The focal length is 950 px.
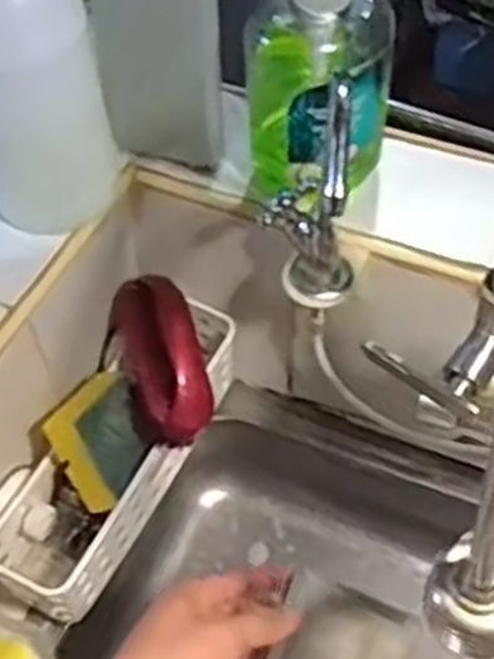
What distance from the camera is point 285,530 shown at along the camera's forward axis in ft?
2.833

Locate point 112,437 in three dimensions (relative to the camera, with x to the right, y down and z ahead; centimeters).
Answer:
(-9.4, 7.6, 68.3)

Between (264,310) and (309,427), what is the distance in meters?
0.135

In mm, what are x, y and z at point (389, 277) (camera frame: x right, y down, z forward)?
(103, -38, 684)

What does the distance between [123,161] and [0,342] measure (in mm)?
170

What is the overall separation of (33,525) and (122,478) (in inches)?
3.08

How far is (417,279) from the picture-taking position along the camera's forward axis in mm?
686

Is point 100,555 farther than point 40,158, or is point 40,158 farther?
point 100,555

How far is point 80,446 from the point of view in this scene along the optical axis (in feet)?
2.190

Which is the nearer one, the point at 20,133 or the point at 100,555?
the point at 20,133

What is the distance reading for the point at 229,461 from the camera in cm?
85.6

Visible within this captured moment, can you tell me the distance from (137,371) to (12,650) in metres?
0.208

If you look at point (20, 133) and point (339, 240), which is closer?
point (20, 133)

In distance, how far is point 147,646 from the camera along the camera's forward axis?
51.7 cm

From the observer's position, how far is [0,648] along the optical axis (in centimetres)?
66.4

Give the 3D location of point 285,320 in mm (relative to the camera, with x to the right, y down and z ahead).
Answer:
(30, -7, 750)

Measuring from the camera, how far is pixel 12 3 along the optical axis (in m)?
0.537

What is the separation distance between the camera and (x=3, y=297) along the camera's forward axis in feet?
2.076

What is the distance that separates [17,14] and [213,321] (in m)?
0.308

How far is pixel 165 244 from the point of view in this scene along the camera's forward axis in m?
0.768

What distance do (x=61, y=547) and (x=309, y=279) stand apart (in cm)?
27.2
